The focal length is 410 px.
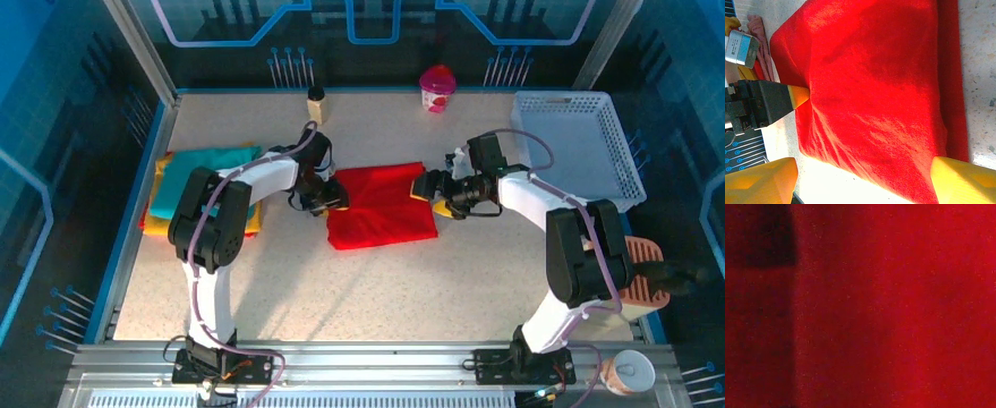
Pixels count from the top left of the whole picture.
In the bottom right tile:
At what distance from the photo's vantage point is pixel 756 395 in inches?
2.52

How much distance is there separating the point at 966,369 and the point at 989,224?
0.026 metres

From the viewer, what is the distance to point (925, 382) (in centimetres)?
7.1

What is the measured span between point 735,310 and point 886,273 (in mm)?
23

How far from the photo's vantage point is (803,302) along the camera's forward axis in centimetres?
6.2

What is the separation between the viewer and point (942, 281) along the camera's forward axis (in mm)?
71

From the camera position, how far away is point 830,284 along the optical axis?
6.2 cm

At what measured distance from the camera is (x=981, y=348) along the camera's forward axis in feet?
0.247

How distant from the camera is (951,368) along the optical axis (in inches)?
2.91

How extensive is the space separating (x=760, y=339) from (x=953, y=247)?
35 millimetres

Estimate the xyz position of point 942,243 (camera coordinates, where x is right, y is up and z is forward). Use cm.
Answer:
(1.4, 1.0, 6.9)

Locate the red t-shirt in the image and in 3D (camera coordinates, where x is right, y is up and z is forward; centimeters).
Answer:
(916,314), at (1.0, -0.2, 6.9)

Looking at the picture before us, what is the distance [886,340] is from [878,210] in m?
0.020

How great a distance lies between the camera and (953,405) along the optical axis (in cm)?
7.4

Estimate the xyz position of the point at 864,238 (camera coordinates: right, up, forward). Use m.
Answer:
(0.001, 0.010, 0.063)
